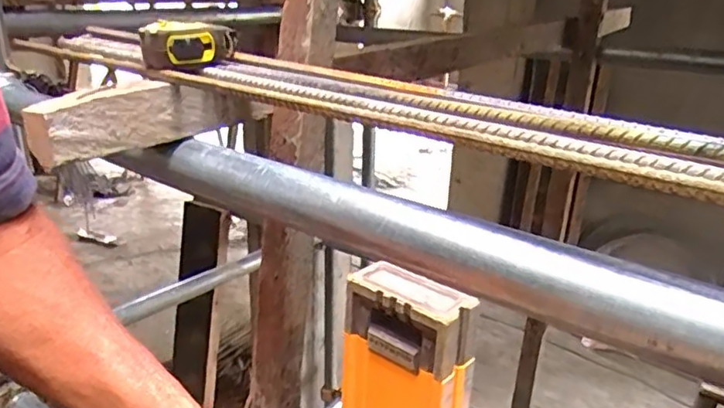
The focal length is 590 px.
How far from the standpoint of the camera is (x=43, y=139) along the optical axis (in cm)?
42.7

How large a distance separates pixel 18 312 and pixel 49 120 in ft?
0.507

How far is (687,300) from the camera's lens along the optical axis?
0.290m

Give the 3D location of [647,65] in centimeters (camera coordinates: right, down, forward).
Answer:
(57.2, -27.8, 119.2)

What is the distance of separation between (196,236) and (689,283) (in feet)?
6.259

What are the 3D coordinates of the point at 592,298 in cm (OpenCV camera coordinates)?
(12.1, 5.0, 31.2)

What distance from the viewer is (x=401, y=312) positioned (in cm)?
26.2

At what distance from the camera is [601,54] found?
4.070 ft

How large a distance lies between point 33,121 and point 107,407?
0.214 metres

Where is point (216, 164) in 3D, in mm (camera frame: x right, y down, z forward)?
(-118, -32, 481)

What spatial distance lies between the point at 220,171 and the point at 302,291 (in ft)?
0.658

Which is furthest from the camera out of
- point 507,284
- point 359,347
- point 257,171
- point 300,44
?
point 300,44

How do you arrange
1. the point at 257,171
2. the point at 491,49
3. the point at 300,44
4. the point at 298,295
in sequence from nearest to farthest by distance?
the point at 257,171 < the point at 300,44 < the point at 298,295 < the point at 491,49

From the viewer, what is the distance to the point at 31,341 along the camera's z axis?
0.335m

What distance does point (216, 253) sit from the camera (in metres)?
2.032

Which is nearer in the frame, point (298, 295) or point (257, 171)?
point (257, 171)

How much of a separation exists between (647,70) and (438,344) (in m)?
1.143

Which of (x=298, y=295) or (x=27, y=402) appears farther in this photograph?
(x=27, y=402)

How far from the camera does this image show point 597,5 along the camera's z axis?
1.109m

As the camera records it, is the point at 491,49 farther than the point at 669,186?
Yes

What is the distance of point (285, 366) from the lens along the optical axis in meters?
0.648

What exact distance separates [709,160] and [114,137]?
405 millimetres

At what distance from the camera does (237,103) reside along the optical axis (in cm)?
55.4
